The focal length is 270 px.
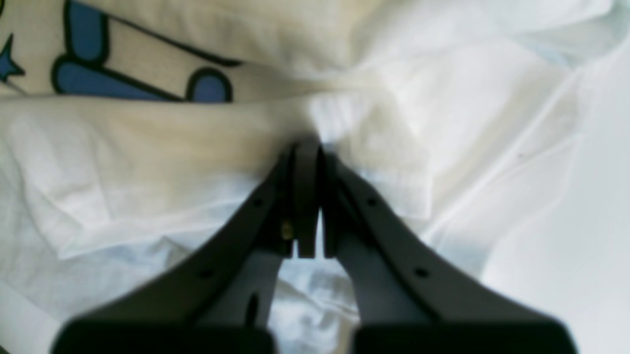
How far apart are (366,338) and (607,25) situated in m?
0.150

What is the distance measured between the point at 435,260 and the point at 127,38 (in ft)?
0.452

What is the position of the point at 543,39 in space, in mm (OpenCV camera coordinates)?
(90, -55, 105)

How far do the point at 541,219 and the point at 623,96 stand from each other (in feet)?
0.200

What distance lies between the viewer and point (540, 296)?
141 millimetres

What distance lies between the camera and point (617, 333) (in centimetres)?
14.4

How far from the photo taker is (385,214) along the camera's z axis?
0.257ft

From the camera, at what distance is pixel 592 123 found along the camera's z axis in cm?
11.4

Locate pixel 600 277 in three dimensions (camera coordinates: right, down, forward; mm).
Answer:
(145, 51, 135)

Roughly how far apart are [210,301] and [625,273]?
0.197m

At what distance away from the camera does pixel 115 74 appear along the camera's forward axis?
0.114 m

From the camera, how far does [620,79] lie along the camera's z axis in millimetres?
108

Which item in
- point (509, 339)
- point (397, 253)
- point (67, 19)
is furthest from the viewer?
point (67, 19)

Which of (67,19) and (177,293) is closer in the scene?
(177,293)

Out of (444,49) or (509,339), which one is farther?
(444,49)

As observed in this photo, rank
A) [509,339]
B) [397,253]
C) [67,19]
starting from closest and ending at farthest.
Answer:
[509,339] < [397,253] < [67,19]

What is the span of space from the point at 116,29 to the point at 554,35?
0.175 metres

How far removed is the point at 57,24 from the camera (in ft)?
0.349

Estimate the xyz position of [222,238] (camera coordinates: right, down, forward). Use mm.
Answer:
(-24, 16, 69)

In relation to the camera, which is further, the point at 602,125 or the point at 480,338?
the point at 602,125

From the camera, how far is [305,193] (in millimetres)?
92

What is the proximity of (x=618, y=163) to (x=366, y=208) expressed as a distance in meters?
0.127

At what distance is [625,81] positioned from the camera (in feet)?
0.356
